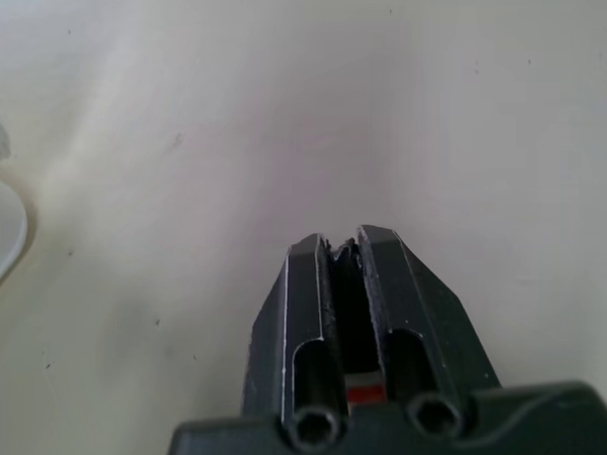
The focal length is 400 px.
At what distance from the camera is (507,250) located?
104 millimetres

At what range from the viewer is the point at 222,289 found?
0.352 feet

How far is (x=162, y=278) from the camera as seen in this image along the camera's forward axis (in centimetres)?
10.9

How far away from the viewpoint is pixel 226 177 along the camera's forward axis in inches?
4.74

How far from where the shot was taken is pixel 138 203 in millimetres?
118

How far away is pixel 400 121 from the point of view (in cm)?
12.3

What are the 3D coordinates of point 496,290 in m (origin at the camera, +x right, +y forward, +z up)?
(0.048, 0.100, -0.016)

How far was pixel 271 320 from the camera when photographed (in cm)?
6.9

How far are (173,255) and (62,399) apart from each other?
1.78 inches

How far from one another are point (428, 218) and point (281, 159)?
46 mm

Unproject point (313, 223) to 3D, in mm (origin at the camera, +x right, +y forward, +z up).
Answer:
(3, 113, 1)

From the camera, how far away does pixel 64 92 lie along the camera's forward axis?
0.136 meters

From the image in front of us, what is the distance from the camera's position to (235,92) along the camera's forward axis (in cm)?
13.1

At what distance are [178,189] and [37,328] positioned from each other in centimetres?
5.4

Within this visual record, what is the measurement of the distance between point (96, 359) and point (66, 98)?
9.0cm

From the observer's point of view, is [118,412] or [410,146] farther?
[410,146]

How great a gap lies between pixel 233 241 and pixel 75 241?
4.7cm

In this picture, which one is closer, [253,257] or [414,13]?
[253,257]

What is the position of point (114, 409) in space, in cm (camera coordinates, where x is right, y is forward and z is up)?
(-4.7, 9.8, -4.6)

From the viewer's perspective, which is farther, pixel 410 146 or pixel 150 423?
pixel 410 146

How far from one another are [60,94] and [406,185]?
0.397 feet
